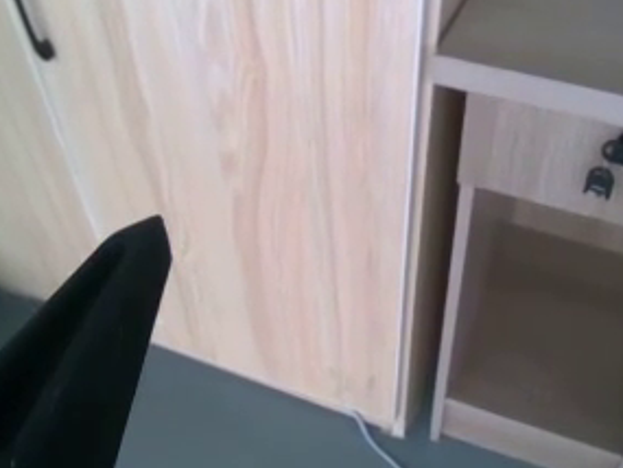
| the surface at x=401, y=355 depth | 84 cm |
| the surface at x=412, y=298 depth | 77 cm |
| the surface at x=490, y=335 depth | 98 cm |
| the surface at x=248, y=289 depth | 87 cm |
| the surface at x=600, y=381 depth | 93 cm |
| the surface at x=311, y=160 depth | 69 cm |
